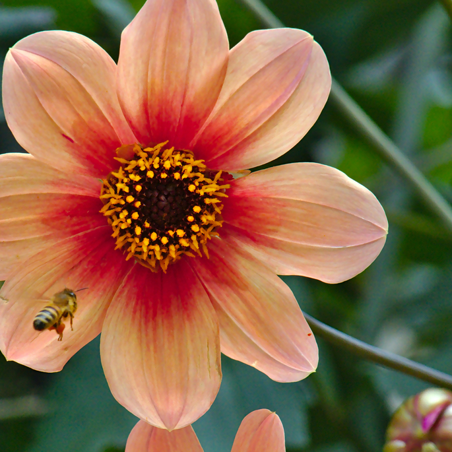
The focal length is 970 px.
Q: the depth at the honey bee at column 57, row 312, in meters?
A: 0.211m
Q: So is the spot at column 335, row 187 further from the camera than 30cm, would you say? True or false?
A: false
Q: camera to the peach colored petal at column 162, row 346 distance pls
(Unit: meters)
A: 0.224m
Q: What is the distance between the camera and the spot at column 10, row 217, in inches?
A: 8.6in
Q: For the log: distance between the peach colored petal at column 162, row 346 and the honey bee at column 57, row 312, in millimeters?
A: 27mm
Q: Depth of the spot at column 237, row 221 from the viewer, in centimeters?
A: 23.3cm
